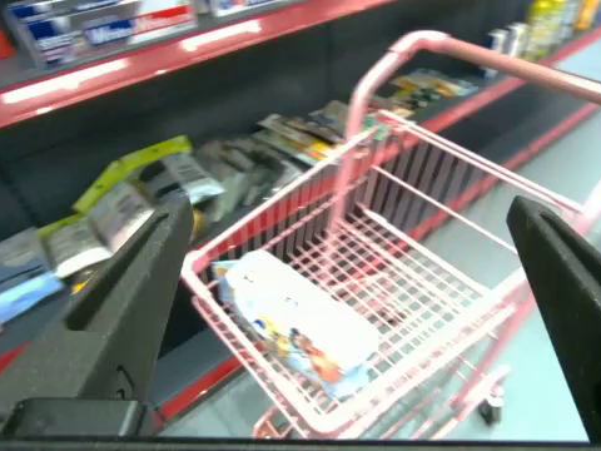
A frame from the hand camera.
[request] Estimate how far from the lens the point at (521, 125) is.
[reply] 169 centimeters
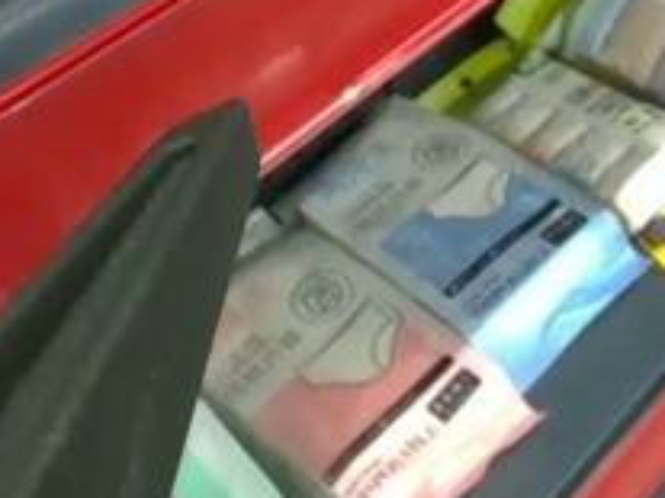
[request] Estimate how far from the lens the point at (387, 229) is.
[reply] 64 centimeters
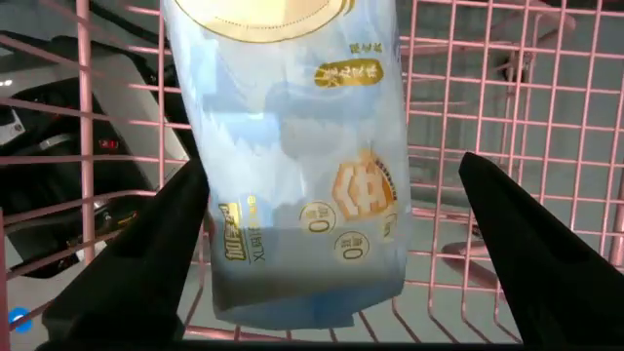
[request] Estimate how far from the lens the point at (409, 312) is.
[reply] 78 centimeters
